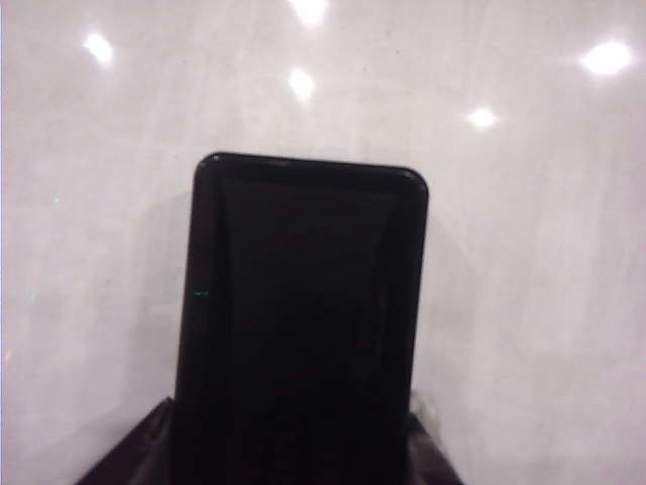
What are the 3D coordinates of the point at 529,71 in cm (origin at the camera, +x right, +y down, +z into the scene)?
(5.5, -4.7, 12.7)

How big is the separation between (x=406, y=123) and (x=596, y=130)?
2.05 inches

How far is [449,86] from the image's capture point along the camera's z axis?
0.127 meters

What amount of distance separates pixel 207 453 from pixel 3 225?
82 millimetres

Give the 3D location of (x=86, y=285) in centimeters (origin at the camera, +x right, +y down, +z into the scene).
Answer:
(-6.5, 1.2, 12.3)

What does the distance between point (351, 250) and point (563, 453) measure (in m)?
0.083

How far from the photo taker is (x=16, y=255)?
0.404 feet

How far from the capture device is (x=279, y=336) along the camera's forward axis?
0.103 meters

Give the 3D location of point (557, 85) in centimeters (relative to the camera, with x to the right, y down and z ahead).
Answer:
(6.3, -4.3, 12.7)

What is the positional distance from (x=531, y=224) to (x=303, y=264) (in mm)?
65

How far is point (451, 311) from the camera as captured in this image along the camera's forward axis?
4.92 inches

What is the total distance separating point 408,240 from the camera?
4.35 inches

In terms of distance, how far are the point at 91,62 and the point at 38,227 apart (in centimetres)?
4.6

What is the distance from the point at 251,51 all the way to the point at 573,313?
11.3 cm

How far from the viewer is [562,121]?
12.8cm

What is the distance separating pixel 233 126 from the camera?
0.123 meters

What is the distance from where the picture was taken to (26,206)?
4.84 inches

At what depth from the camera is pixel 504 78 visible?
0.416ft
